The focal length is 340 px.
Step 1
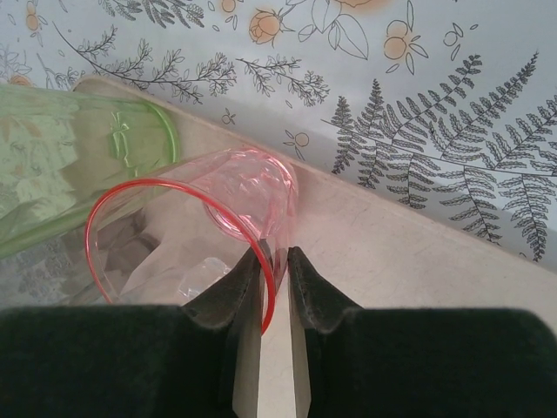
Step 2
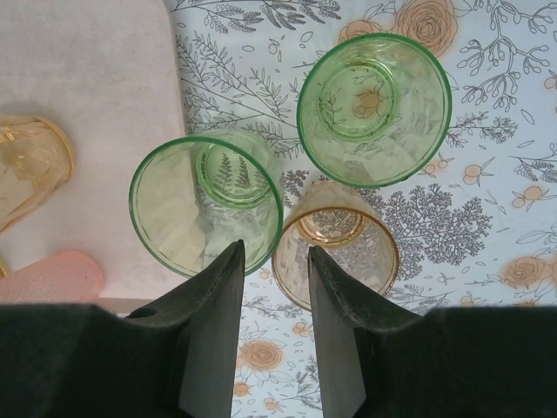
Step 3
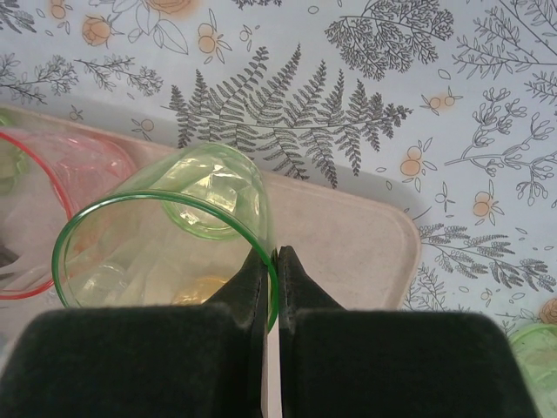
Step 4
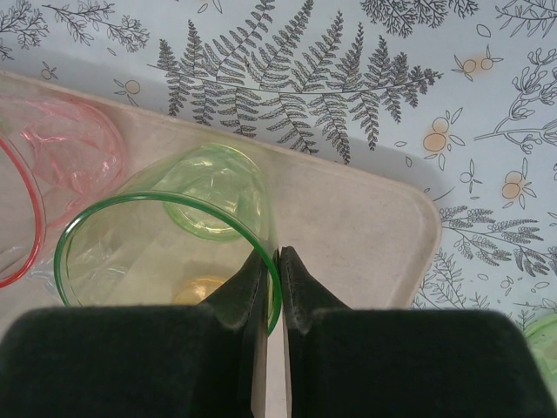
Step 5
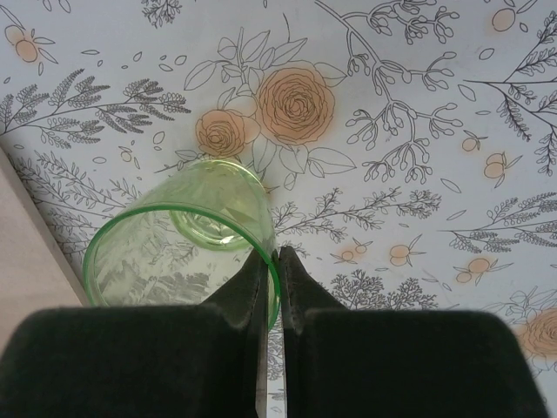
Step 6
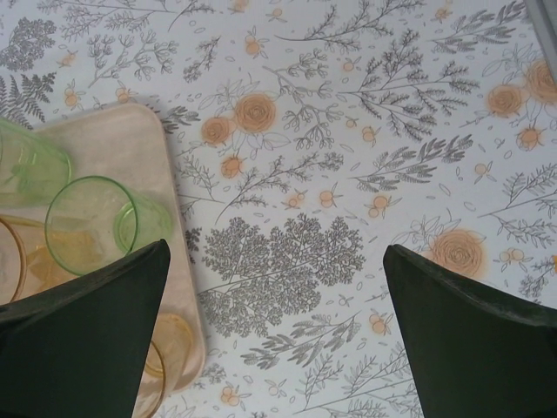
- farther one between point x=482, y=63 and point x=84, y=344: Point x=482, y=63
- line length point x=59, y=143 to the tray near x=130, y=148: 3.1 inches
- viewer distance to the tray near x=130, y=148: 13.1 inches
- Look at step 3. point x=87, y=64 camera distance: 8.8 inches
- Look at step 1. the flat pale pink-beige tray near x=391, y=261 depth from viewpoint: 7.7 inches
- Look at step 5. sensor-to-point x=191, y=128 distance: 7.1 inches
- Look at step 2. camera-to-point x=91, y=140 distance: 10.4 inches
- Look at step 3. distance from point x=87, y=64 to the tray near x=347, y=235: 8.3 inches
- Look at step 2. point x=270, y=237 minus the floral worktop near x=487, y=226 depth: -2.9 inches
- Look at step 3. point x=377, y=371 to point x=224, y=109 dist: 8.5 inches
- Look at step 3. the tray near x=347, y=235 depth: 9.5 inches
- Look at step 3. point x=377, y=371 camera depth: 1.2 inches
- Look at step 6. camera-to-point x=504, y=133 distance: 11.6 inches
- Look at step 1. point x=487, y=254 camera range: 6.8 inches
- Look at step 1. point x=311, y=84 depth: 7.4 inches
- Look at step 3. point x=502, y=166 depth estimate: 8.9 inches
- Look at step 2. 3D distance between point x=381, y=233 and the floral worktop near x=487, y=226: 4.7 inches
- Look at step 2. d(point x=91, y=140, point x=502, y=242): 13.0 inches
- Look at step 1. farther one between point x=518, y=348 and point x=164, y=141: Point x=164, y=141
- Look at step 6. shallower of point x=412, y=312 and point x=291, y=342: Point x=412, y=312
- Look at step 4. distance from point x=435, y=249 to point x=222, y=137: 5.7 inches
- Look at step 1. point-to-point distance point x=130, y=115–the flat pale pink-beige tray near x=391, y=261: 6.8 inches
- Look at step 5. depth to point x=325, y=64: 6.3 inches
